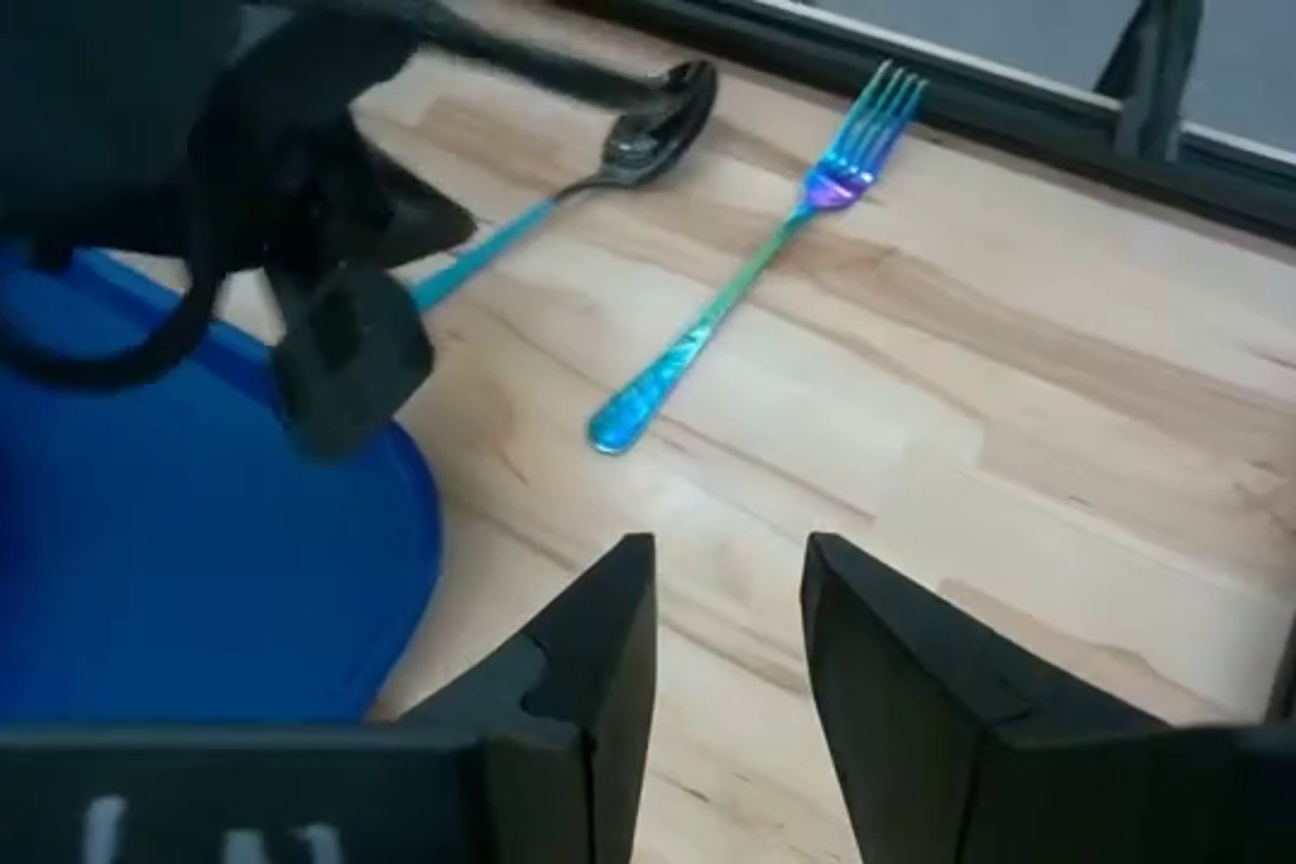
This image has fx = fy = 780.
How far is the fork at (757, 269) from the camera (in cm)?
34.6
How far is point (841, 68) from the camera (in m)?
0.355
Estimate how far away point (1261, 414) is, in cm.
28.3
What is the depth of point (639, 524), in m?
0.307
